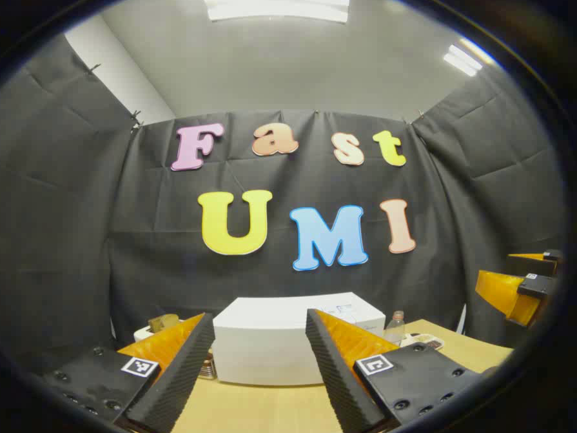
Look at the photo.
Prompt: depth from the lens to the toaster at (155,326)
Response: It's roughly 44.8 cm from the lens.

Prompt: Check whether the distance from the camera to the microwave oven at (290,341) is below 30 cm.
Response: No

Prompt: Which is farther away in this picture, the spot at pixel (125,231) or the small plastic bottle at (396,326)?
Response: My answer is the spot at pixel (125,231).

